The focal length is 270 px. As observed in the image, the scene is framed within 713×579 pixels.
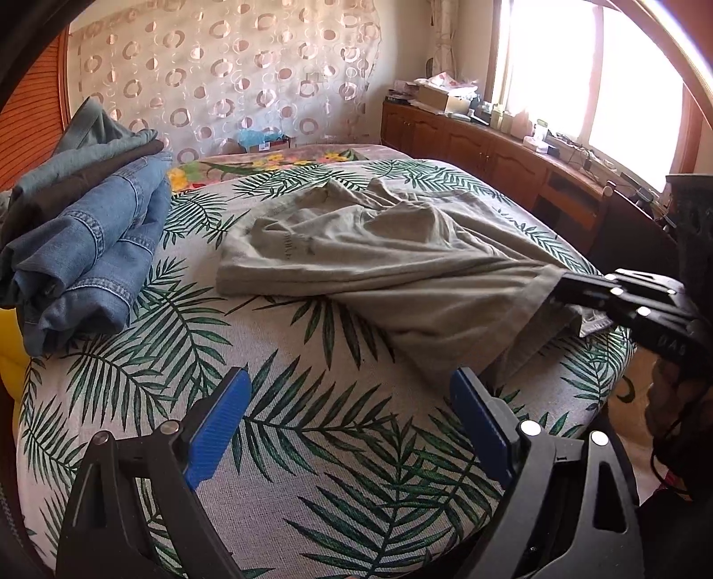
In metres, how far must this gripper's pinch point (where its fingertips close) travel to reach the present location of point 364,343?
0.056

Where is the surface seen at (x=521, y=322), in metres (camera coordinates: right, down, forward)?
(0.094, 0.012, 0.130)

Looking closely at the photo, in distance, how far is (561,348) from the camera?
186mm

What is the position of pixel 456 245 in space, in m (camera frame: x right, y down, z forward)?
(0.102, -0.052, 0.248)

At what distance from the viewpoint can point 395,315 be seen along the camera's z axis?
17.9 cm

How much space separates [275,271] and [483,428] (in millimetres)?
170

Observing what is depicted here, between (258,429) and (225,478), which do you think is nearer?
(225,478)

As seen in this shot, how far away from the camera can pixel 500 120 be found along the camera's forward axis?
4.331 ft

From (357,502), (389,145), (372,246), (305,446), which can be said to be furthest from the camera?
(389,145)

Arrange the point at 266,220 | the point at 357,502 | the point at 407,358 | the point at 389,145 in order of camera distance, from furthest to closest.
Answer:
the point at 389,145 → the point at 266,220 → the point at 407,358 → the point at 357,502

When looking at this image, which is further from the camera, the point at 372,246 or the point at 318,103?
the point at 318,103

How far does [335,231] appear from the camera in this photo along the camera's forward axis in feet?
0.830

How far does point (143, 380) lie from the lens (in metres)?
0.147

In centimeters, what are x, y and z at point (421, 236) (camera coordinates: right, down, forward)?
(6.5, -5.7, 24.0)

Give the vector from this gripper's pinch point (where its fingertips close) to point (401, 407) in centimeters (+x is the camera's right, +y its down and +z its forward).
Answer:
(3.0, 3.0, 2.3)

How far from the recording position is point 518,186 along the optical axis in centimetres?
117.0

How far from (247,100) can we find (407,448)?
217.0cm

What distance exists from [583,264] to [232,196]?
1.641ft

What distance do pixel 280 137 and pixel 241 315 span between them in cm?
197.0

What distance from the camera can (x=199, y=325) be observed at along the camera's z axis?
185 mm

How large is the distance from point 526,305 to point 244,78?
7.059 ft

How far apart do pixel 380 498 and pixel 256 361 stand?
11.3 centimetres

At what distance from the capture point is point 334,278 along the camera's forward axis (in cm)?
19.7

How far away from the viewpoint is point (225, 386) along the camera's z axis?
95 millimetres

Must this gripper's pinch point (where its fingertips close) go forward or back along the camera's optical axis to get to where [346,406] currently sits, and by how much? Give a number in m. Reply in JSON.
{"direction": "forward", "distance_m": 0.022}

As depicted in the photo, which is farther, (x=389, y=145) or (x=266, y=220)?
(x=389, y=145)

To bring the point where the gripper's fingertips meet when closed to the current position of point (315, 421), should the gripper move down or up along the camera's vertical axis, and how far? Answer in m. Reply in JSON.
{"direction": "down", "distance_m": 0.034}
